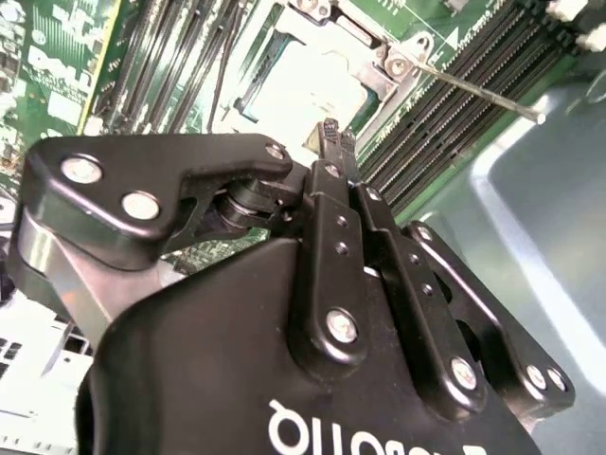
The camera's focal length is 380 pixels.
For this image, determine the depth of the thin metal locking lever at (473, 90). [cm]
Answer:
12.7 cm
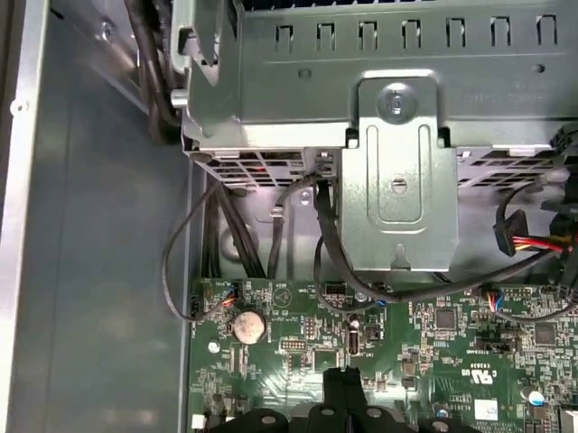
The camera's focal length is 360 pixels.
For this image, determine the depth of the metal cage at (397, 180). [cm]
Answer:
15.1 cm
